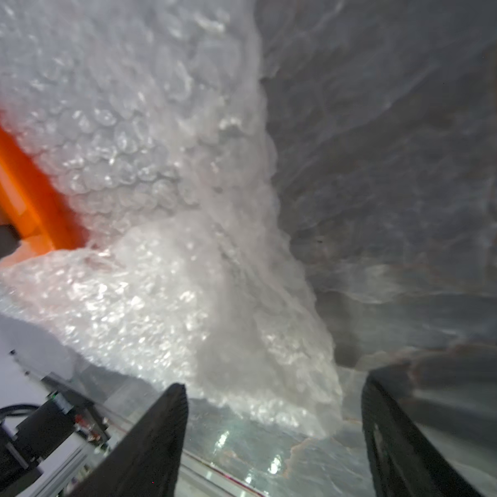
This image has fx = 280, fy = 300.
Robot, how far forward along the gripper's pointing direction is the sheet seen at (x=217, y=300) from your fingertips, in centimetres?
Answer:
2.4 cm
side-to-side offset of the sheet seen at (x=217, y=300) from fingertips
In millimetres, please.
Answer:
left 20 mm
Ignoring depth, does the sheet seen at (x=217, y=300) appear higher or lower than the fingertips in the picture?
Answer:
higher
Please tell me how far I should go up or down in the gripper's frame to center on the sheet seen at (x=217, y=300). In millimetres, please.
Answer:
up 22 mm
